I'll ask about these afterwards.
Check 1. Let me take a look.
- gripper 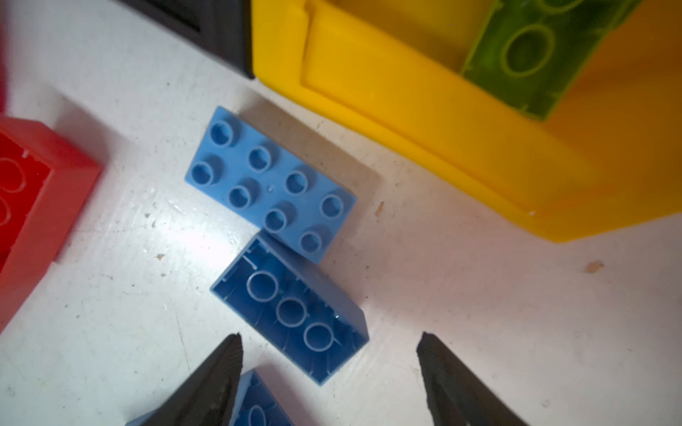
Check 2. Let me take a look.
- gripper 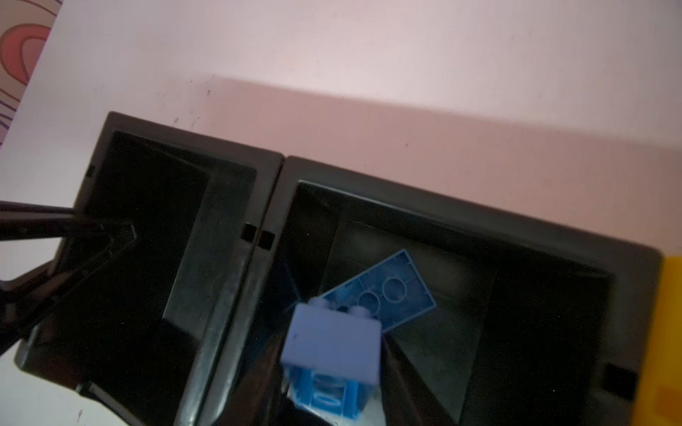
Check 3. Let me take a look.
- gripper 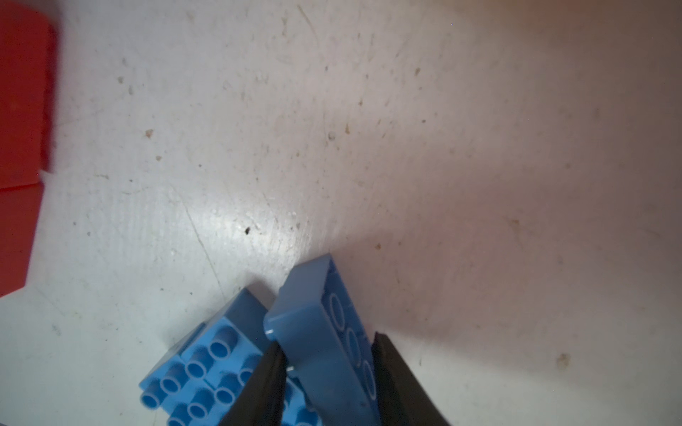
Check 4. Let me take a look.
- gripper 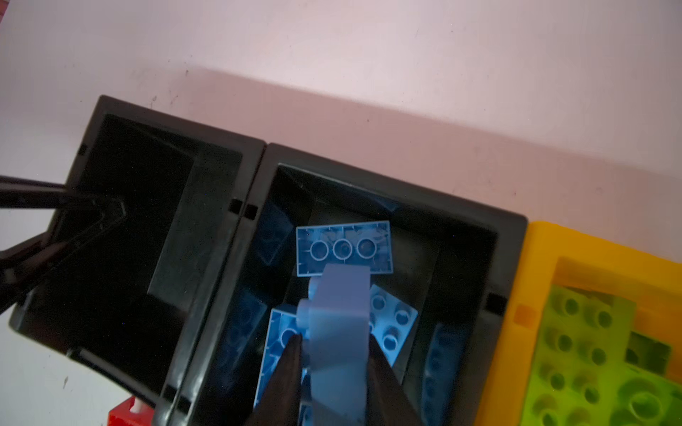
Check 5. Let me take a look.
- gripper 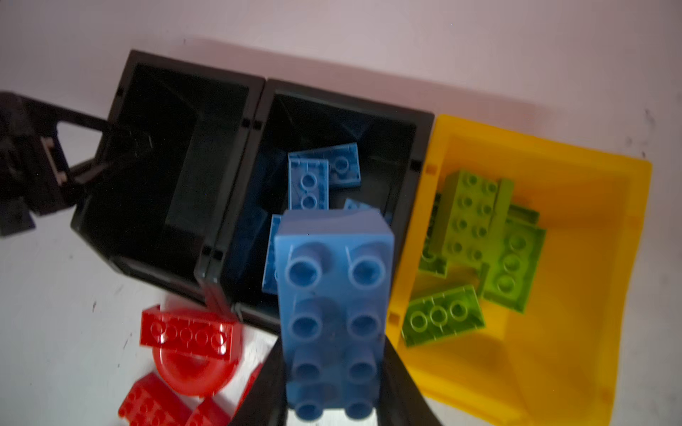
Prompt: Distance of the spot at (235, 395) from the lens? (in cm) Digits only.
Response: 23.0

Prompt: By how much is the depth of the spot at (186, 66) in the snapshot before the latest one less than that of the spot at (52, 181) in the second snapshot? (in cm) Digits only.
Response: 4.3

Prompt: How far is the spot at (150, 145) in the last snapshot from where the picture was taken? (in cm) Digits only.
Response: 21.1

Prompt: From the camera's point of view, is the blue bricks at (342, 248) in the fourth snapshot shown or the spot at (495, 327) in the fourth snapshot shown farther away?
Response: blue bricks at (342, 248) in the fourth snapshot shown

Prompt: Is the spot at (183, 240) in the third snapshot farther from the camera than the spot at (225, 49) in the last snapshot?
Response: Nope

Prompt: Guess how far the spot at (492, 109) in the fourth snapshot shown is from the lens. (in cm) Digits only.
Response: 17.2

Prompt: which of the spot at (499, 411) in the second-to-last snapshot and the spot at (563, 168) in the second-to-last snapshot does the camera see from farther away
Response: spot at (563, 168) in the second-to-last snapshot

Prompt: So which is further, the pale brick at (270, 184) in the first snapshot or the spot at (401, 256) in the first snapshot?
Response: spot at (401, 256) in the first snapshot

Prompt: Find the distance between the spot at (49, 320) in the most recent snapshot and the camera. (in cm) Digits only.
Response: 27.0

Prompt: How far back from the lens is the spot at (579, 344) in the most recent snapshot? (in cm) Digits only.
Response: 13.8

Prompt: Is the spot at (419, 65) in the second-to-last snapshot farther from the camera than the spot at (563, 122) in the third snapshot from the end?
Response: Yep

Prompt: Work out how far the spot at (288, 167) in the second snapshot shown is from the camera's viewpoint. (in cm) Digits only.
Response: 10.8

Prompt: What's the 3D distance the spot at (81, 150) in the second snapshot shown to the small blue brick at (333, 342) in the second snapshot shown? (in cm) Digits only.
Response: 36.9

